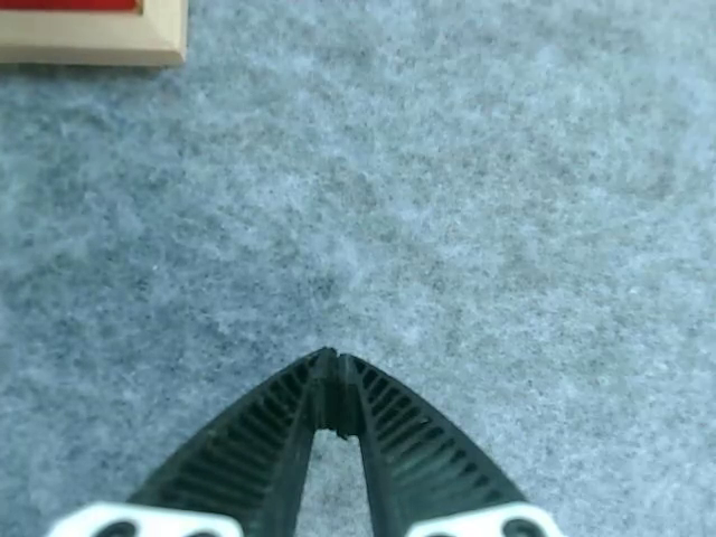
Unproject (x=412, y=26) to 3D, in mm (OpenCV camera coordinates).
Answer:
(12, -70, 146)

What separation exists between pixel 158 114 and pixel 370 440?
10.2 cm

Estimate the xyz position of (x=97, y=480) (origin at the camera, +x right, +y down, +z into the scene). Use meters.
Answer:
(-0.066, 0.051, 0.123)

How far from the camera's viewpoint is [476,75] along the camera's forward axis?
14.6cm

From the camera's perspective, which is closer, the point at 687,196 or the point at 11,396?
the point at 11,396

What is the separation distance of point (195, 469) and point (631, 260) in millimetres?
125

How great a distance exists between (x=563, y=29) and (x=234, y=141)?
0.101 m

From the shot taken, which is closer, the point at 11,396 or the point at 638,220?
the point at 11,396

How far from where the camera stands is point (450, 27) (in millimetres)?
147

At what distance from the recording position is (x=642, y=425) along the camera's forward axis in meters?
0.139

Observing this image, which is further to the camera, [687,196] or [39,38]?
[687,196]

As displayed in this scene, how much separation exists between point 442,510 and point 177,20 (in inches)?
5.18

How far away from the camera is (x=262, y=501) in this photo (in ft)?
0.263

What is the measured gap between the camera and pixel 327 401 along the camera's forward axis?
0.113 meters

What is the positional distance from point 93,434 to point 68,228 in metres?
0.052

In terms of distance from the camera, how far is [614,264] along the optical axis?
0.143 meters

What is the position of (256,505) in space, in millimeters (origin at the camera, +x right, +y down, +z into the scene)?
(-18, 37, 79)

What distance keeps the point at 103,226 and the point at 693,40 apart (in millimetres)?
180

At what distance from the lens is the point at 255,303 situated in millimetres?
133

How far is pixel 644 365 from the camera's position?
0.463 feet

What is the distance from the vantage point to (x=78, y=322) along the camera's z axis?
0.419ft
